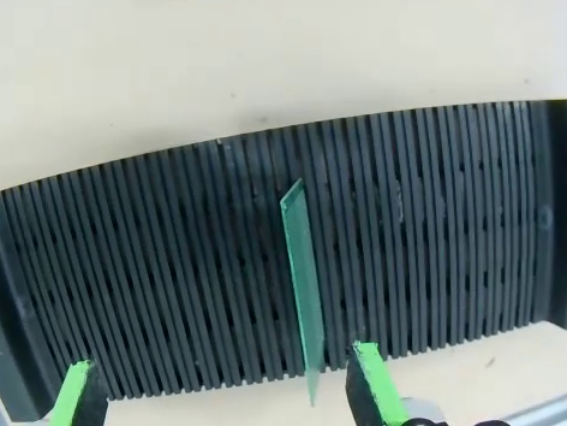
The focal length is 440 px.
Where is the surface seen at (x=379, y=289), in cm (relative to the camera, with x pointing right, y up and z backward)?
(6.8, -5.3, -29.8)

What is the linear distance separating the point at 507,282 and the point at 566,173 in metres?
0.09

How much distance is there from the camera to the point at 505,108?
278 mm

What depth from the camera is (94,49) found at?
10.73 inches

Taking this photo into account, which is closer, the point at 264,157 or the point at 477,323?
the point at 264,157

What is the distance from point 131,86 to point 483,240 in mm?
273

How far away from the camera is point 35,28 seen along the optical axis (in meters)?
0.27

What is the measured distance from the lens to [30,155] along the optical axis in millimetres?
283

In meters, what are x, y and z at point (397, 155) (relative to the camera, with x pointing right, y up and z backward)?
(0.075, 0.038, -0.281)

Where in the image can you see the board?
(299, 282)

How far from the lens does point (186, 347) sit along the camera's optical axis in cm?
29.7

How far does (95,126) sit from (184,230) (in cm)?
9.9

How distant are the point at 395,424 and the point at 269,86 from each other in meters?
0.24

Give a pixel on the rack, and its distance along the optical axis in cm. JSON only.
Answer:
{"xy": [137, 276], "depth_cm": 28.3}

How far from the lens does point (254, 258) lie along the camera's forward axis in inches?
11.40

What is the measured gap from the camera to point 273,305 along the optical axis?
0.982 ft

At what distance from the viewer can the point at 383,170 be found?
281mm

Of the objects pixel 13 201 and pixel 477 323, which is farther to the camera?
pixel 477 323
